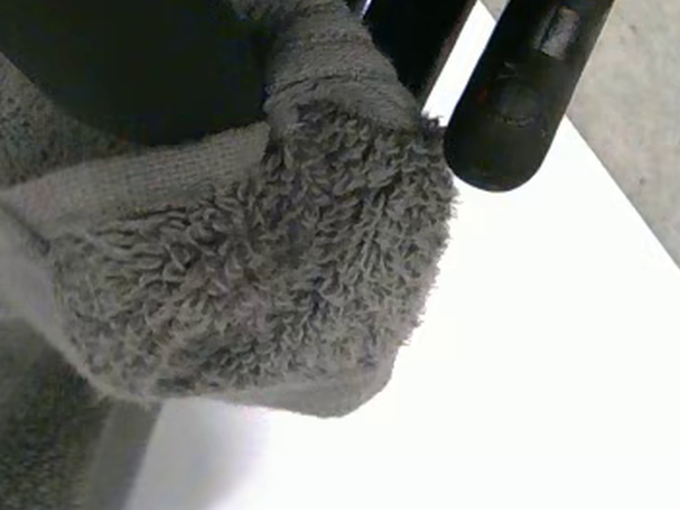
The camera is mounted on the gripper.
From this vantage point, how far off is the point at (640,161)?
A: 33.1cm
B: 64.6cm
B
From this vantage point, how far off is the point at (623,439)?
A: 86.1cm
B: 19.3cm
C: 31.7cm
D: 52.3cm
D
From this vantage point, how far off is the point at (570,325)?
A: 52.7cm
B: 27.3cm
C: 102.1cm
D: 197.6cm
A
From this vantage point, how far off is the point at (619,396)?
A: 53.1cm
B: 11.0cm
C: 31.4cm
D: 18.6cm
A
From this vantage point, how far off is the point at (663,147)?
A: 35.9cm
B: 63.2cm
B
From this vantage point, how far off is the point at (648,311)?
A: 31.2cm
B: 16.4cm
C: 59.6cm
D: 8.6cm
C
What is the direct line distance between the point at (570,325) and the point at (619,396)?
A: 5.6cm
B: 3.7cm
A
